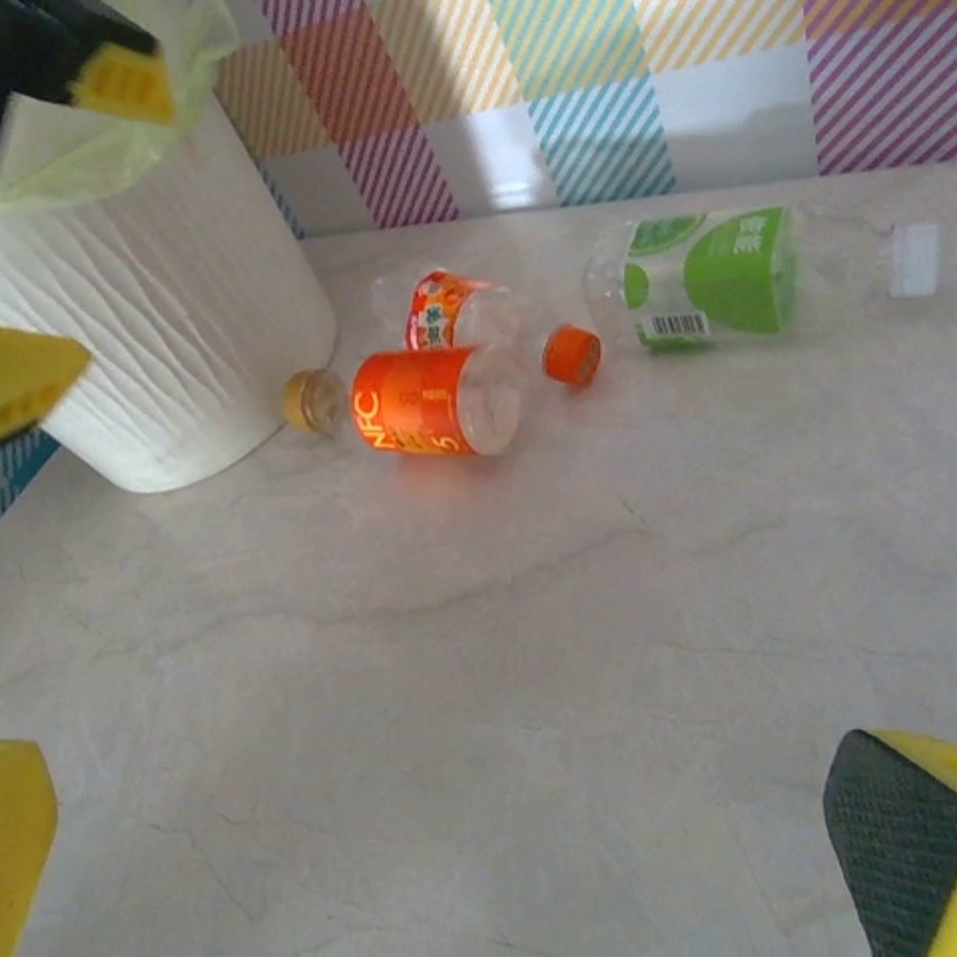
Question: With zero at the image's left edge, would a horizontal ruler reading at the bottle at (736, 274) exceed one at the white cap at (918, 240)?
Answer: no

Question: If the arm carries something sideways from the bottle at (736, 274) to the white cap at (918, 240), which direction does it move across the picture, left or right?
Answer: right

